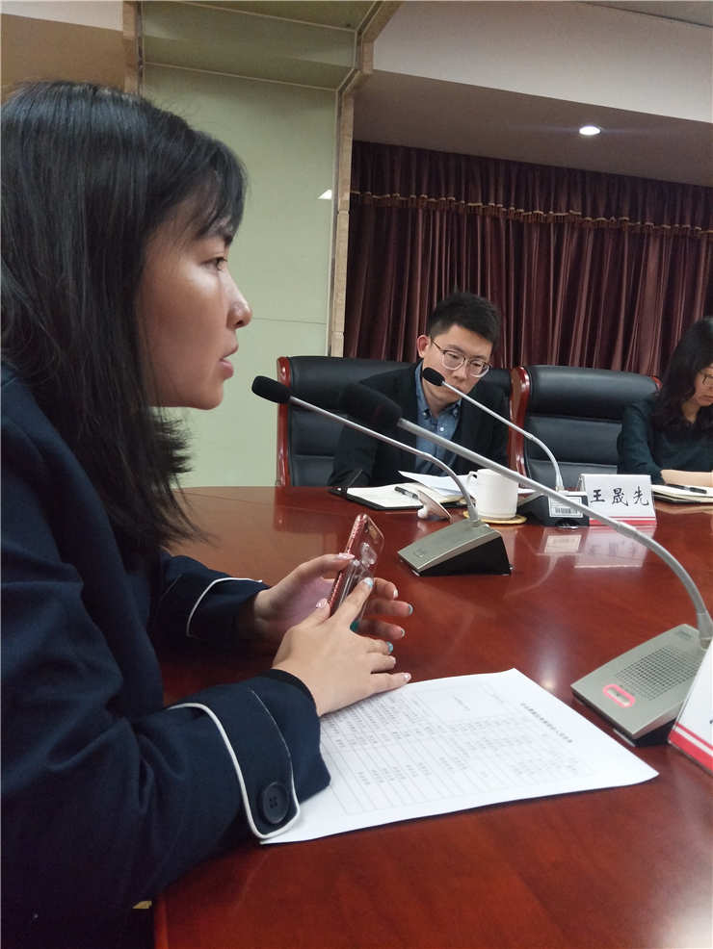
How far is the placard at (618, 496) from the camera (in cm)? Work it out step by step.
Endpoints: (580, 488), (652, 488)
Real span ≈ 14.7 cm
Apparent span = 652 - 580 = 72 px
Focal length ≈ 660 px
Distance = focal length · real span / apparent span = 660 · 14.7 / 72 = 134.8 cm
